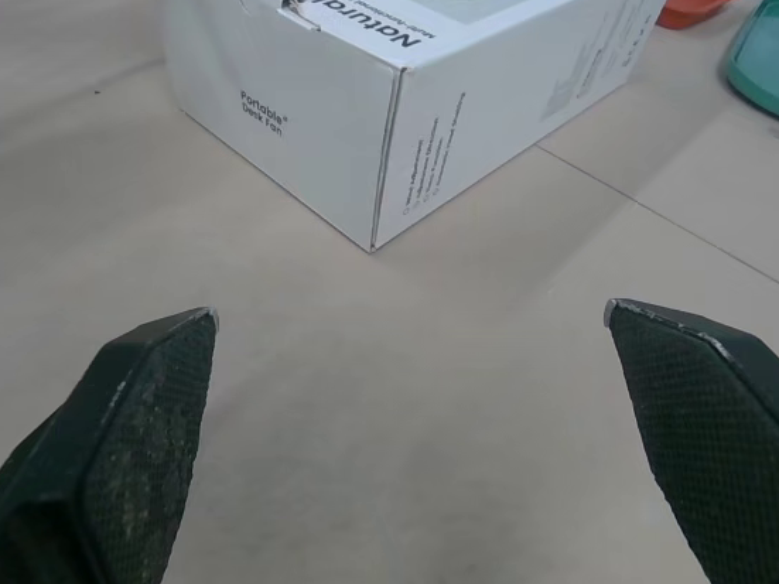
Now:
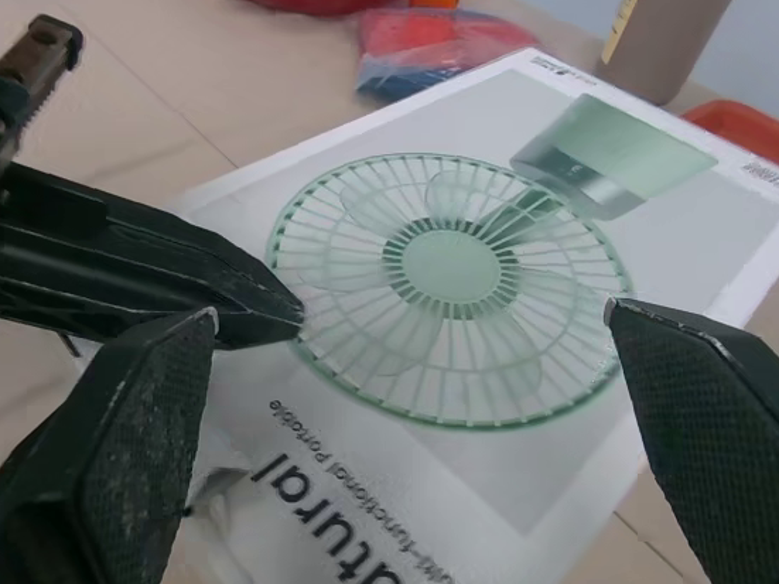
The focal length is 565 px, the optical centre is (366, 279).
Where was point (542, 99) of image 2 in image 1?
out of view
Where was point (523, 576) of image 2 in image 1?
[464, 33]
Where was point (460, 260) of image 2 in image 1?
out of view
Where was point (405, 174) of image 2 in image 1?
out of view
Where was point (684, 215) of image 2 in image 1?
out of view
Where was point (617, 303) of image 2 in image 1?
on the gripper
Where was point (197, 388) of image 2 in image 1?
on the gripper
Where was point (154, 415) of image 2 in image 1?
on the gripper
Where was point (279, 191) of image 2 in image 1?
out of view
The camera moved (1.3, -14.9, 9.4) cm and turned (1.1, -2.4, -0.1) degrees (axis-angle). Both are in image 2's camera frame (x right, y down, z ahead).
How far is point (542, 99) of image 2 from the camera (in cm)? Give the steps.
Same point in image 1: out of view, so can't triangulate
Depth by eye ≈ 24.2 cm
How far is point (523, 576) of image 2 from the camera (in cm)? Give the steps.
Same point in image 1: (464, 33)
Lens distortion: small
With the camera's turn undone = (464, 33) rotated by (-1.1, 2.4, 0.1) degrees = (488, 44)
Disparity in y = 44 - 576 = -532 px
Pixels from centre = 44 - 279 = -235 px
Depth = (focal length × move down - pixels from centre × move ahead) / disparity = (565 × (-14.9) - (-235) × 9.4) / (-532) = (-8418.5 - (-2209)) / (-532) = -6209.5 / (-532) = 11.7 cm
